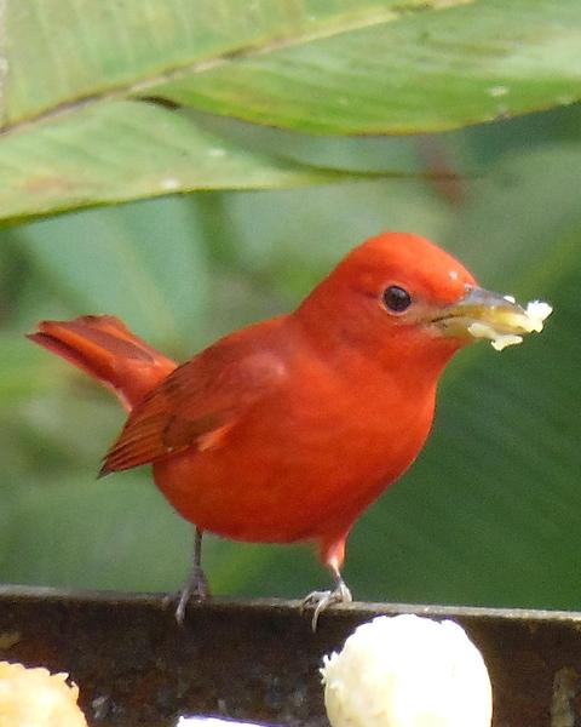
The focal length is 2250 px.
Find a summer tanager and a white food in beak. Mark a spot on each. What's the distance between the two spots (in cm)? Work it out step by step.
Summer tanager: at (292, 400), depth ~ 65.7 cm
White food in beak: at (523, 322), depth ~ 57.4 cm
Offset across the image ~ 6.3 cm
Depth offset = 65.7 - 57.4 = 8.3 cm
Total distance = sqrt(offset across the image**2 + depth offset**2) = sqrt(6.3**2 + 8.3**2) = 10.4 cm
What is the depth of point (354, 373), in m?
0.657
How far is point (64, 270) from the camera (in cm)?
77.8
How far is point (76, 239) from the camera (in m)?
0.788
